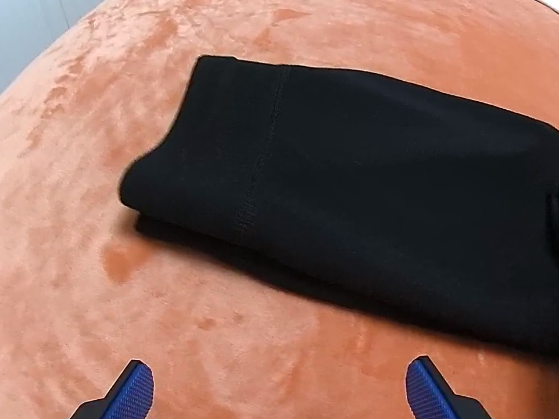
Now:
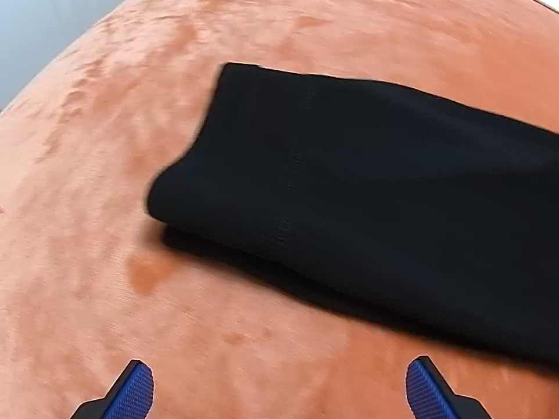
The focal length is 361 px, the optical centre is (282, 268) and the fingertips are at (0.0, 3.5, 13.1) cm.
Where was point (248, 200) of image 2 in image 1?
[218, 186]
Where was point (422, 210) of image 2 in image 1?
[394, 195]
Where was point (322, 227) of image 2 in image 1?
[290, 211]
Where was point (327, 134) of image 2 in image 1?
[299, 122]
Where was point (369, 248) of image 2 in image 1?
[339, 232]
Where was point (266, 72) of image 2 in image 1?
[242, 63]
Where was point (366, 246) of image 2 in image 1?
[335, 230]
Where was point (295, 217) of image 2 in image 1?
[264, 202]
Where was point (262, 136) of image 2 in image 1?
[235, 125]
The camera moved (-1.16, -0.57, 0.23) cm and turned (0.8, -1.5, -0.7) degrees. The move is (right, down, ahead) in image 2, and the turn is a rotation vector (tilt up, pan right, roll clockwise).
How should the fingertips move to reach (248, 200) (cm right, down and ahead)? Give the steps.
Match in image 1: (218, 186)
Lens distortion: too large to triangulate
Depth ~ 19.2 cm
Right of the camera = (x - centre x) * depth / focal length = (248 - 282) * 19.2 / 361 = -1.8 cm
Down from the camera = (y - centre y) * depth / focal length = (200 - 268) * 19.2 / 361 = -3.6 cm
From the fingertips = (right, down, depth) - fingertips = (-1.8, -3.6, 19.2) - (0.0, 3.5, 13.1) = (-1.8, -7.1, 6.1) cm
Between the fingers? no
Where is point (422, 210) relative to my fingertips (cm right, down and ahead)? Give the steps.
Match in image 1: (394, 195)
Lens distortion: too large to triangulate
Depth ~ 21.9 cm
Right of the camera ~ 9.1 cm
Down from the camera ~ -3.7 cm
From the fingertips = (right, down, depth) - fingertips = (9.1, -3.7, 21.9) - (0.0, 3.5, 13.1) = (9.1, -7.2, 8.8) cm
Between the fingers? no
